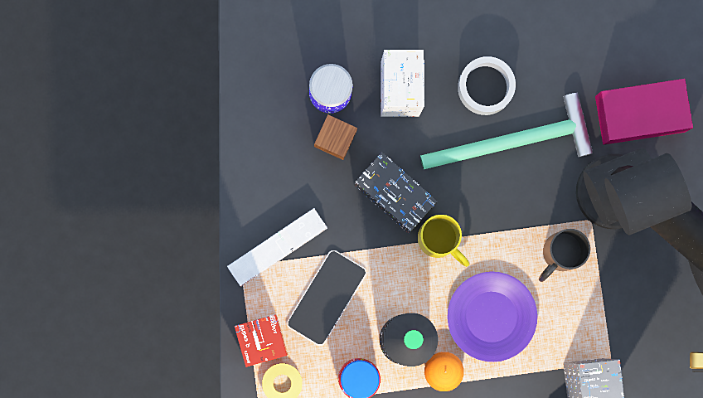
How broad is the box seen at (x=261, y=340) (metres)? Answer: 0.07 m
Give an estimate of the distance between the hammer seen at (x=521, y=138) and the box seen at (x=261, y=340). (Unit: metres) Answer: 0.60 m
Estimate how far from the lens the hammer seen at (x=521, y=138) is. (Unit: metres) Answer: 3.67 m
Depth to the roll of tape seen at (x=282, y=371), please. (Unit: metres) Answer: 3.64 m
